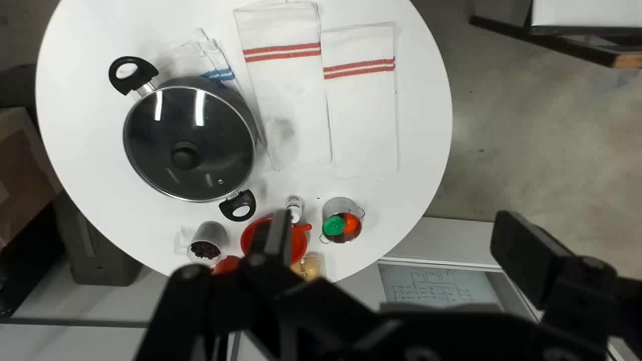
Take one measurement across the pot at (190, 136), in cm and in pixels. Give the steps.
Physical size ≈ 24.9 cm
Opposite edges: (161, 192), (205, 79)
Size in pixels = √((205 - 161)² + (192 - 79)²) = 121 px
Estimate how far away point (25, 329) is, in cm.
117.0
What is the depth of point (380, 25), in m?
0.695
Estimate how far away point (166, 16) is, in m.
0.678
